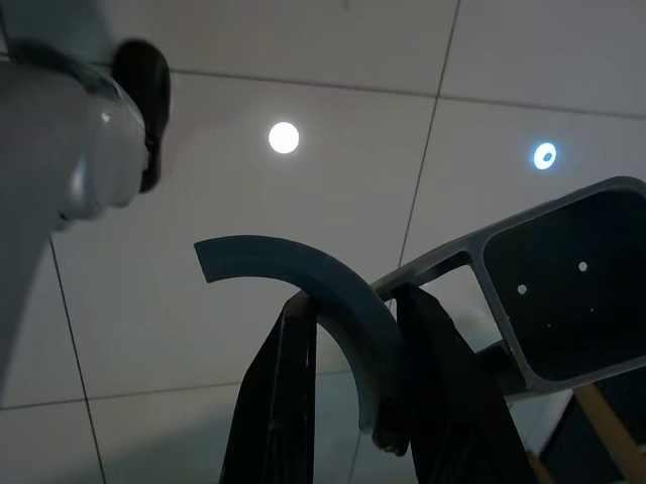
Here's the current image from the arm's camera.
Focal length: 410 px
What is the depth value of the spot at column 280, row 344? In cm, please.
About 8.0 cm from the camera.

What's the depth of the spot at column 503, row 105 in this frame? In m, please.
Somewhere near 0.720 m.

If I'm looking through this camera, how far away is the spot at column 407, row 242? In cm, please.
Somewhere near 76.3 cm.

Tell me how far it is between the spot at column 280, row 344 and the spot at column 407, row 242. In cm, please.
I'd say 70.1 cm.

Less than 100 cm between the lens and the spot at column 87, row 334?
yes

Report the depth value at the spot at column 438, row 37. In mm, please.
About 648 mm.

